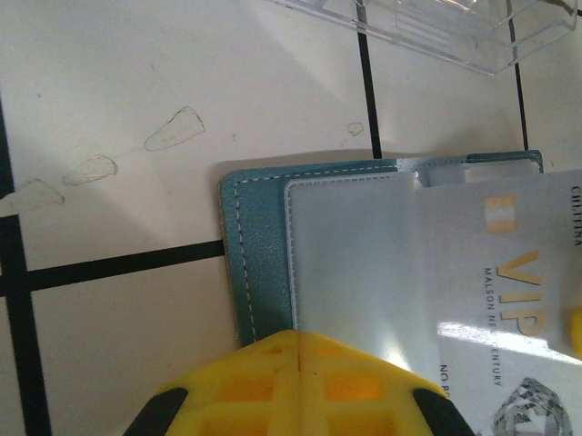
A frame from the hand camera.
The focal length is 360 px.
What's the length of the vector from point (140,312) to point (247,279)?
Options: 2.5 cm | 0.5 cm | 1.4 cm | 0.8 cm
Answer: 2.5 cm
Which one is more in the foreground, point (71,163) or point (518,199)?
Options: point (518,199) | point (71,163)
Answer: point (71,163)
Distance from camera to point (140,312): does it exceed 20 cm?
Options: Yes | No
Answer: No
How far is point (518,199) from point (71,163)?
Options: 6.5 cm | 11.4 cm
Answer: 11.4 cm
